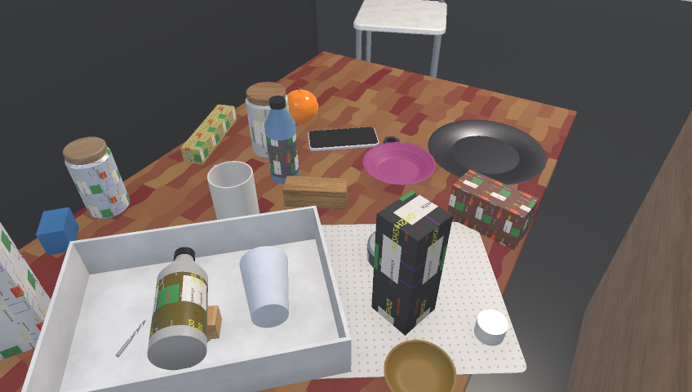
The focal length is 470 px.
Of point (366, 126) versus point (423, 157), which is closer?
point (423, 157)

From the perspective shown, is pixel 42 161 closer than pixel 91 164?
No

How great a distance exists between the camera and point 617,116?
245.2cm

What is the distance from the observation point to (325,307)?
70.3 centimetres

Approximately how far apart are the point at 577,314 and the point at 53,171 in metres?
1.496

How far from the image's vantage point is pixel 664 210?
37.43 inches

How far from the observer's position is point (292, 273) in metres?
0.754

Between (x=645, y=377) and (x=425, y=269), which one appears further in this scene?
(x=645, y=377)

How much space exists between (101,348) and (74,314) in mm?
73

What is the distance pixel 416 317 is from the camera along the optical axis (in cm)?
66.5

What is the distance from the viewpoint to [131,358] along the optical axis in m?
0.640

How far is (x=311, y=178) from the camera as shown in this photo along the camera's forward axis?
88.5cm

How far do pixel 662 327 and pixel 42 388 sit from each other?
85.1cm

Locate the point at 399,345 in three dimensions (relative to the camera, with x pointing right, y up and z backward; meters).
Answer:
(0.073, -0.204, -0.636)

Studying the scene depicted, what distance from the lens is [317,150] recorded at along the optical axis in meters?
1.028

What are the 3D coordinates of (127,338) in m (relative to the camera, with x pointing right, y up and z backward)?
(-0.310, -0.202, -0.663)

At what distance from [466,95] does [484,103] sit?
58 mm

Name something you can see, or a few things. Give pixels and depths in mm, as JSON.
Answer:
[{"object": "block", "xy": [315, 192], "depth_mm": 859}, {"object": "box", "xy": [208, 135], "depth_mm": 1011}, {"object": "plate", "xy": [487, 150], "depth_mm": 1023}]
